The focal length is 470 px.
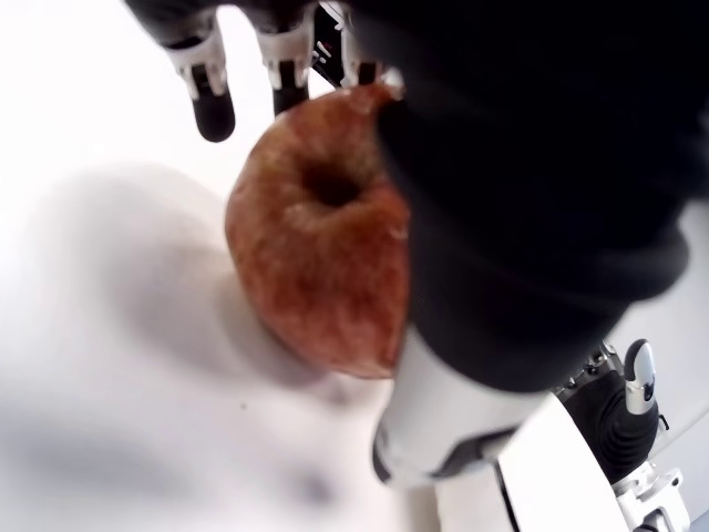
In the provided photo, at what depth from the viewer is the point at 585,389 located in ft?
0.867

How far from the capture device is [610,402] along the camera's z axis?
0.244 metres

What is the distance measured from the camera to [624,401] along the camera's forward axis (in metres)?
0.220

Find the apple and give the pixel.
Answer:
[322, 278]

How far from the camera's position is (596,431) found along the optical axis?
240mm

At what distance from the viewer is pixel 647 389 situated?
18.7 cm

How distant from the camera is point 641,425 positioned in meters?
0.203
